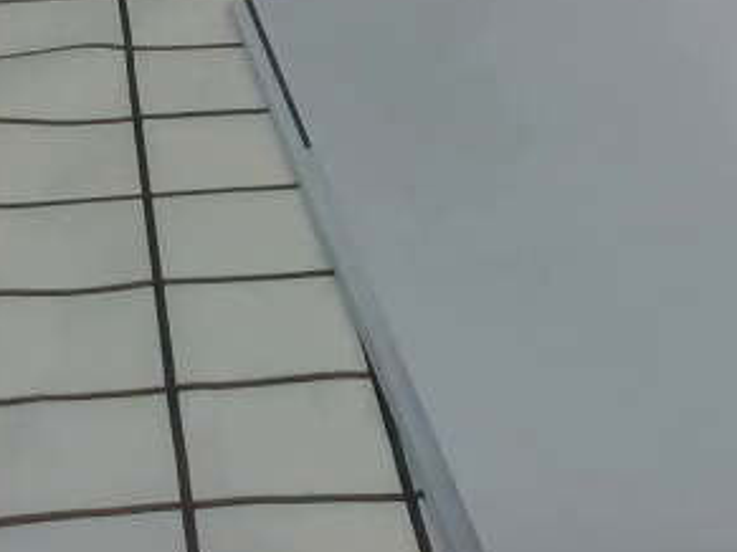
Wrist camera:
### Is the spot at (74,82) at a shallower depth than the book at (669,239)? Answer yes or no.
No

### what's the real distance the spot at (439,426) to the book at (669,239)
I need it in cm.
The distance is about 9.2 centimetres.

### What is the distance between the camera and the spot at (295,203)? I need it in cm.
Maybe 43.1 centimetres.

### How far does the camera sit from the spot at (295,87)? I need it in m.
Maybe 0.472 metres.

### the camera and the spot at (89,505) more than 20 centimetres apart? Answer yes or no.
Yes

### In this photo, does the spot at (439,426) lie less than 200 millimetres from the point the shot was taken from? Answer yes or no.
No

